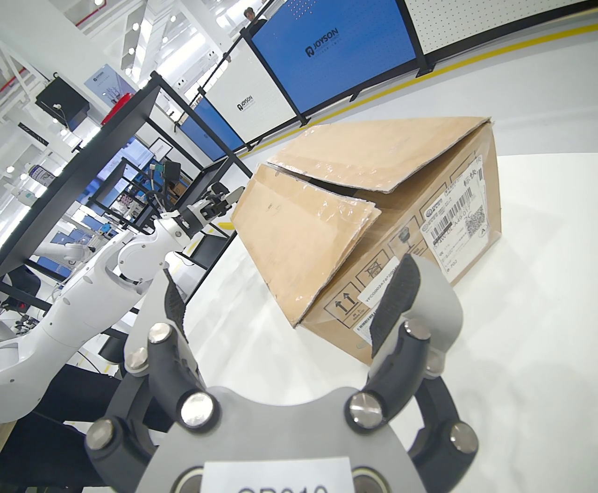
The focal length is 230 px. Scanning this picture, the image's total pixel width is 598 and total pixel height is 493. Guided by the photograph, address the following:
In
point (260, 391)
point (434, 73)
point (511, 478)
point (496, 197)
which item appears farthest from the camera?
point (434, 73)

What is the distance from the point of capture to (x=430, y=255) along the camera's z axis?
224 millimetres

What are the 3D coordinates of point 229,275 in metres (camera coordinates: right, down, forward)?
(-0.168, 0.069, 0.652)

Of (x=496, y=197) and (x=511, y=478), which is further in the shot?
(x=496, y=197)

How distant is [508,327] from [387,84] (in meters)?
2.595

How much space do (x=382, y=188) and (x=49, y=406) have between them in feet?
2.896

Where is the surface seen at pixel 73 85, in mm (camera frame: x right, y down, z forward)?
(-2732, -2166, 2644)

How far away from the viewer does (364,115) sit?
6.494 feet

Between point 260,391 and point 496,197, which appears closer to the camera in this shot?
point 496,197

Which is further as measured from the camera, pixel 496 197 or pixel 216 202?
pixel 216 202

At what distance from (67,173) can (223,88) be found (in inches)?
120.60

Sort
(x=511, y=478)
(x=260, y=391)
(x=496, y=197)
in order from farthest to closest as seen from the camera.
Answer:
(x=260, y=391) → (x=496, y=197) → (x=511, y=478)

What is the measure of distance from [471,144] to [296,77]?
9.383 feet

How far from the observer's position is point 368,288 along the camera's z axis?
0.208 meters

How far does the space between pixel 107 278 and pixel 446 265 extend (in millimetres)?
522

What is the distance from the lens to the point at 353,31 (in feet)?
5.764

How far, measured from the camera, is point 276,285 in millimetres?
225

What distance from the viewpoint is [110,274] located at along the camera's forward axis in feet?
1.344

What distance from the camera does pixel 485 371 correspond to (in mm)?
218

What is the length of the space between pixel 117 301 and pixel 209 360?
0.220 meters

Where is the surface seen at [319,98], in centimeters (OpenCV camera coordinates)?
(36.1, -174.8, 247.2)

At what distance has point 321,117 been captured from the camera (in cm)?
260.1

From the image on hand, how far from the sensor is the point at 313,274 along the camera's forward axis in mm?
194
